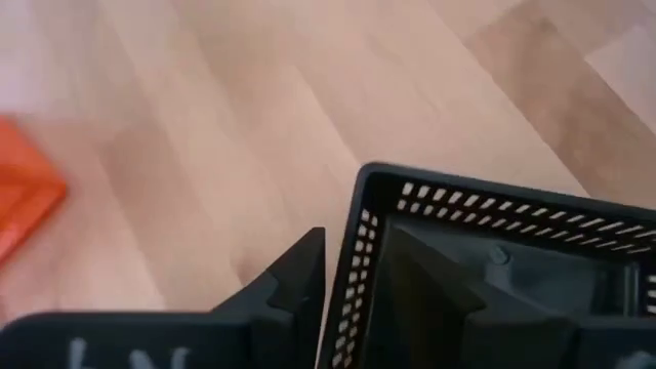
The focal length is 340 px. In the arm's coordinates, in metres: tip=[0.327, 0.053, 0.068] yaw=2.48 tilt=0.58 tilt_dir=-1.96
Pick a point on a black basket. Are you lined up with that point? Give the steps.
Black basket: pixel (584, 227)
Going straight down, the gripper lands at: (370, 246)
Gap right in the image ~ 0.088 m
Gap up in the image ~ 0.007 m
Image right, in the arm's axes = (cos(yaw), sin(yaw)) = (cos(2.48), sin(2.48)) = (-0.789, 0.614)
Image up, in the arm's axes = (-sin(yaw), cos(yaw)) = (-0.614, -0.789)
Move = gap right * image right + gap up * image up = 0.088 * (-0.789, 0.614) + 0.007 * (-0.614, -0.789) = (-0.074, 0.049) m
Target = tip + move = (0.327, 0.053) + (-0.074, 0.049) = (0.253, 0.102) m
Distance to move = sqrt((-0.074)**2 + 0.049**2) = 0.089 m
Lined up (within 0.02 m)? 0.089 >= 0.02, so no
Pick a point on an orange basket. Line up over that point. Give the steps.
Orange basket: pixel (33, 186)
Going straight down, the gripper lands at: (370, 246)
Gap right in the image ~ -0.185 m
Gap up in the image ~ 0.031 m
Image right, in the arm's axes = (cos(yaw), sin(yaw)) = (cos(2.48), sin(2.48)) = (-0.789, 0.614)
Image up, in the arm's axes = (-sin(yaw), cos(yaw)) = (-0.614, -0.789)
Move = gap right * image right + gap up * image up = -0.185 * (-0.789, 0.614) + 0.031 * (-0.614, -0.789) = (0.127, -0.138) m
Target = tip + move = (0.327, 0.053) + (0.127, -0.138) = (0.454, -0.085) m
Distance to move = sqrt(0.127**2 + (-0.138)**2) = 0.188 m
Lined up before the move (within 0.02 m)? 0.188 >= 0.02, so no
